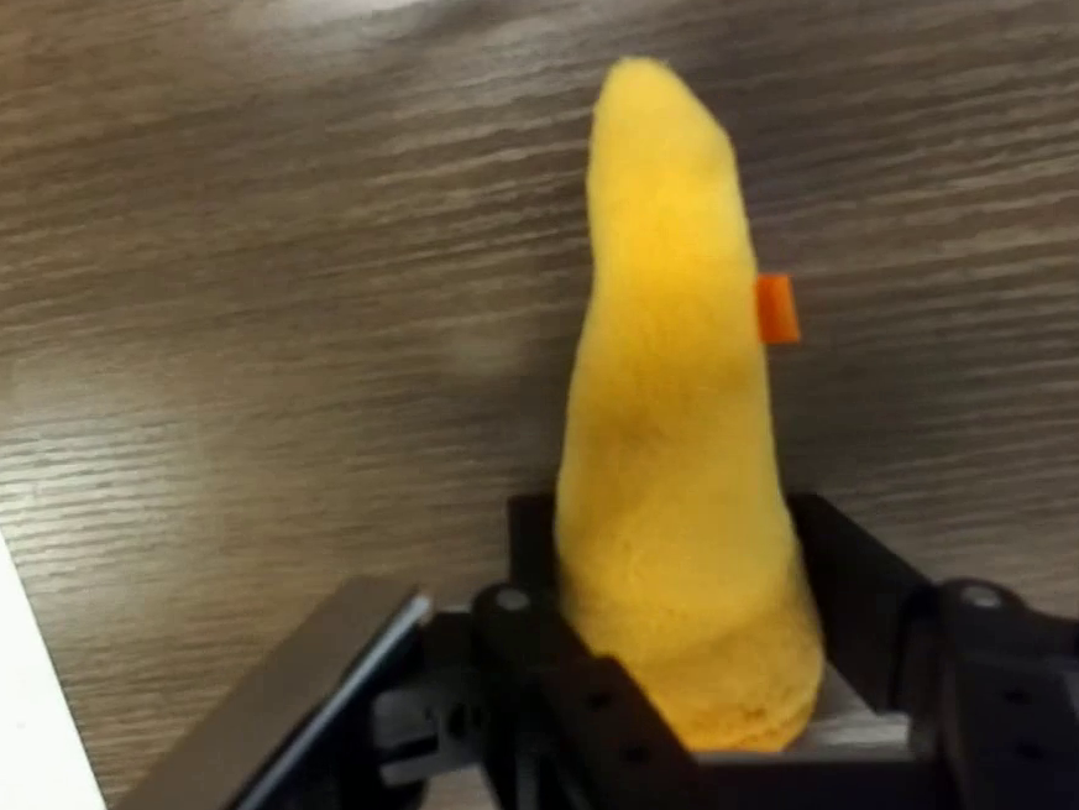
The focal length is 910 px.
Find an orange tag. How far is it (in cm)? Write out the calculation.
Pixel: (778, 309)
Endpoints: (773, 273), (782, 346)
Apparent size = √((782 - 773)² + (346 - 273)²) = 74 px
True size ≈ 1.2 cm
Distance = focal length × true size / apparent size = 910 × 1.2 / 74 = 14.8 cm
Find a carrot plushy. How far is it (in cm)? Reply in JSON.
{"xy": [670, 371], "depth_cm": 14.0}
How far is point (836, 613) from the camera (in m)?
0.149
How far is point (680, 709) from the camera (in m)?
0.143
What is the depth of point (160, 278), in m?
0.176
